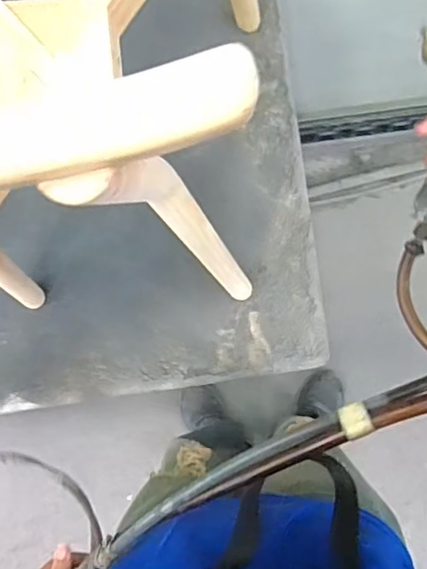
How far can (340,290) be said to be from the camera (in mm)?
1370

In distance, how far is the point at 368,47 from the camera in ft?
4.810

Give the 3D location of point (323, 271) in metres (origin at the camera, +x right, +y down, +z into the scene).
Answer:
(0.274, -0.032, 1.388)

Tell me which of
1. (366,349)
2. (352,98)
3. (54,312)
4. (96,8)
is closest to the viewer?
(96,8)

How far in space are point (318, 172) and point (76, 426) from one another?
2.767 feet

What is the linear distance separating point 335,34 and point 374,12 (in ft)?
0.341

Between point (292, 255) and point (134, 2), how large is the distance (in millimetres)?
467

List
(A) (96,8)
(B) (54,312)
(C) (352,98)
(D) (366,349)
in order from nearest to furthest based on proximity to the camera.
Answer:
(A) (96,8) < (B) (54,312) < (D) (366,349) < (C) (352,98)

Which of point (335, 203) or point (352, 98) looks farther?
point (352, 98)

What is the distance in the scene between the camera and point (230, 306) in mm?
974

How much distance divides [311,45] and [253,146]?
0.633 meters

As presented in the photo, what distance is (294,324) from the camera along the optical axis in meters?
0.967

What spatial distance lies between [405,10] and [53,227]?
105.1 cm

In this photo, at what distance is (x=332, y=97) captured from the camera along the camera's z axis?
1.511m

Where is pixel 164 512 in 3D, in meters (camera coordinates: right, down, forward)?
(-0.036, 0.169, 0.405)

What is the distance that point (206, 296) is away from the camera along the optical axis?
3.186 ft

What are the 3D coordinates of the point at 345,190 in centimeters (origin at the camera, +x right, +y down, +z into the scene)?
(31.5, -22.2, 134.7)

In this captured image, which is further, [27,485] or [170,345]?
[27,485]

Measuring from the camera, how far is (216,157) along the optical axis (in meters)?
0.966

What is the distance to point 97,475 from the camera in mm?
1352

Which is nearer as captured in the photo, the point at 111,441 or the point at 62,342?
the point at 62,342

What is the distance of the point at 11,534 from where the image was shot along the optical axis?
1.391 metres

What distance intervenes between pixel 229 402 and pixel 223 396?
21 mm
